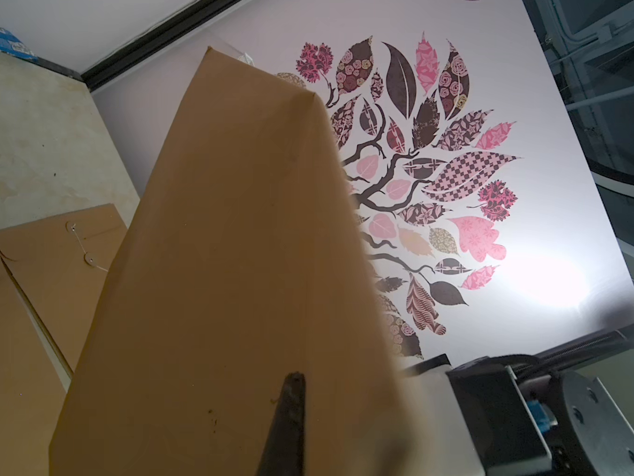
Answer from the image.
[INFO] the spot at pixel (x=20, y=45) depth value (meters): 0.499
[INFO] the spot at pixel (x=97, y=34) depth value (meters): 0.605
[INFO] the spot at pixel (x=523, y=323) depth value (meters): 0.774
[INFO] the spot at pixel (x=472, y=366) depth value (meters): 0.121
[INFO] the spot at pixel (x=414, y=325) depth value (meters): 0.792
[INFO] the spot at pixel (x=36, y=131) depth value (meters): 0.495
